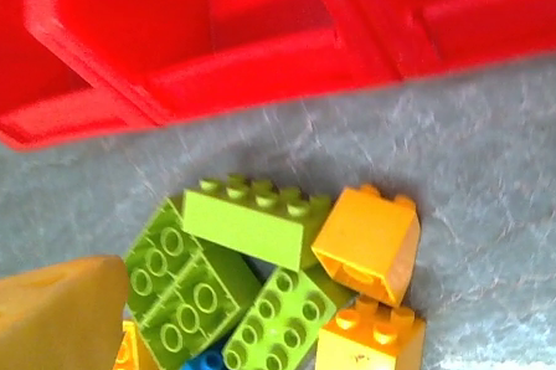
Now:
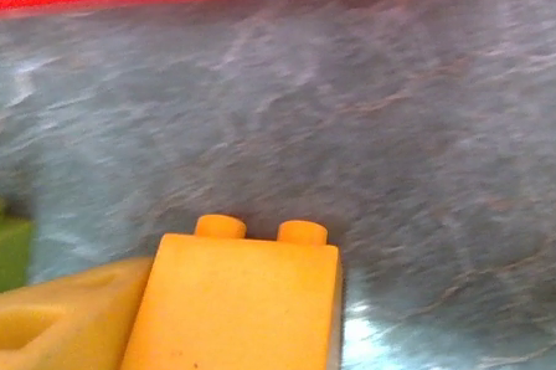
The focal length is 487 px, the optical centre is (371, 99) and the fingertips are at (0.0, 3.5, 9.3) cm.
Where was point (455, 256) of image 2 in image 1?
[504, 215]
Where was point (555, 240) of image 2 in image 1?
out of view
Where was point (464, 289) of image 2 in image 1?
[510, 234]
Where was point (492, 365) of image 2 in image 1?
[528, 281]
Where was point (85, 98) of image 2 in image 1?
[334, 132]
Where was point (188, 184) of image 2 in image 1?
[377, 172]
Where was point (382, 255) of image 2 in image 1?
[467, 212]
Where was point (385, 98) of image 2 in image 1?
[466, 131]
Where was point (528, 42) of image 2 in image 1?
[537, 103]
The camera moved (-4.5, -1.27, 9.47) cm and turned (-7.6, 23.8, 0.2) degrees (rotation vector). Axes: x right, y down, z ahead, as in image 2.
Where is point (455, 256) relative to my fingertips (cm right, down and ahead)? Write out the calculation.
Same point in image 1: (504, 215)
Lens distortion: small
Corrected for the turn = (504, 215) rotated by (7.6, -23.8, -0.2) degrees = (297, 146)
Shift in x = 297 − 455 = -158 px
Pixels from centre = 297 − 371 = -74 px
Depth = (focal length × move right − pixels from centre × move ahead) / shift = (487 × (-4.5) − (-74) × 9.47) / (-158) = (-2191.5 − (-700.78)) / (-158) = -1490.72 / (-158) = 9.4 cm
Right of the camera = (x − centre x) × depth / focal length = (455 − 371) × 9.4 / 487 = 1.6 cm
Down from the camera = (y − centre y) × depth / focal length = (256 − 99) × 9.4 / 487 = 3.0 cm
Offset = (right, down, depth) − fingertips = (1.6, 3.0, 9.4) − (0.0, 3.5, 9.3) = (1.6, -0.5, 0.1) cm
If I closed now, would that point be between the fingertips? yes
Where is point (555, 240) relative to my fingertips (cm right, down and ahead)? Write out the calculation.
Same point in image 1: out of view, so can't triangulate
Depth by eye ≈ 9.4 cm
Right of the camera = (x − centre x) × depth / focal length = (555 − 371) × 9.4 / 487 = 3.6 cm
Down from the camera = (y − centre y) × depth / focal length = (240 − 99) × 9.4 / 487 = 2.7 cm
Offset = (right, down, depth) − fingertips = (3.6, 2.7, 9.4) − (0.0, 3.5, 9.3) = (3.6, -0.8, 0.1) cm
If I closed now, would that point be between the fingertips? maybe
